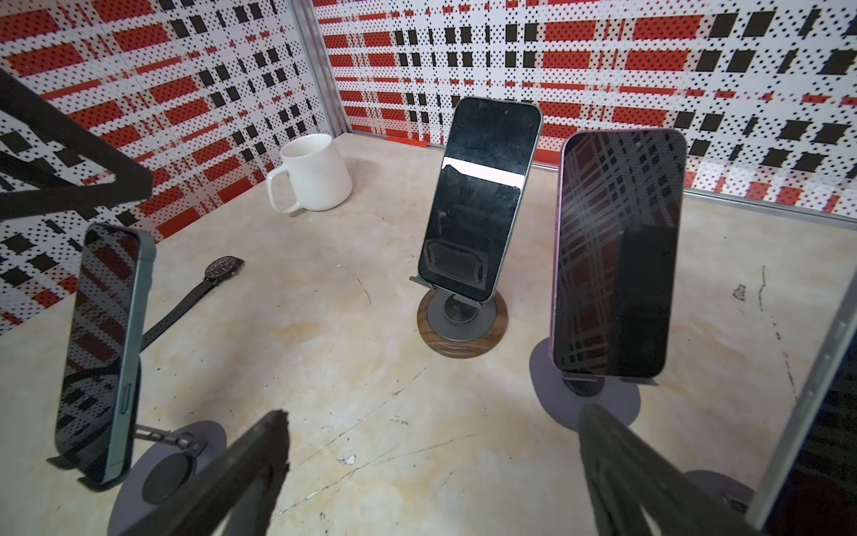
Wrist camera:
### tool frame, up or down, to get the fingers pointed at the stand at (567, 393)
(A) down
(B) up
(A) down

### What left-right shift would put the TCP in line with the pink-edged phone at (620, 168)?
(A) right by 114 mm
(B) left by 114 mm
(A) right by 114 mm

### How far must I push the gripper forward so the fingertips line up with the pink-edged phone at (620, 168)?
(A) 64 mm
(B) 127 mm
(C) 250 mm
(B) 127 mm

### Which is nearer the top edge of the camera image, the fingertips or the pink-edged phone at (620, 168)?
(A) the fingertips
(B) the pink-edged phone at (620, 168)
(B) the pink-edged phone at (620, 168)

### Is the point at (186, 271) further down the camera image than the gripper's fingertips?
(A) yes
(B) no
(B) no

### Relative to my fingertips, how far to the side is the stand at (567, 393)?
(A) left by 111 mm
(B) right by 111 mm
(B) right by 111 mm

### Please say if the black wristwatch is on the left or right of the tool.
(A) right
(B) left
(B) left

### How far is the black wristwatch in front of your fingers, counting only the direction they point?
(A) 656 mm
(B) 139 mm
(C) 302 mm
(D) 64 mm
(C) 302 mm

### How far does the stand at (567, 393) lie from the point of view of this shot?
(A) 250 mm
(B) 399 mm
(A) 250 mm

